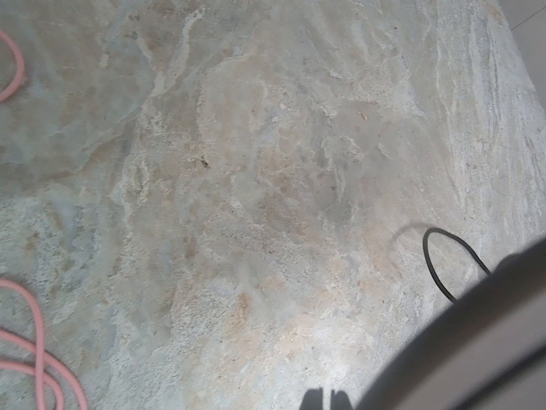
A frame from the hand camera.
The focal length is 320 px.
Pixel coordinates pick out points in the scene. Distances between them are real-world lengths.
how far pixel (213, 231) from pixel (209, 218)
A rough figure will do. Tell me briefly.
Straight line: 1 cm.
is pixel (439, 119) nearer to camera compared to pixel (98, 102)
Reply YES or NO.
NO
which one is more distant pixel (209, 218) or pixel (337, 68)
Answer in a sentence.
Pixel (337, 68) is deeper.
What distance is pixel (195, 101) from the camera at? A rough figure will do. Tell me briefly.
Looks like 29 cm.
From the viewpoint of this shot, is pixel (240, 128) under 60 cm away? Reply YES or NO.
YES
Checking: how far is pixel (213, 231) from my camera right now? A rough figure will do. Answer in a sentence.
Pixel (213, 231) sits about 28 cm away.
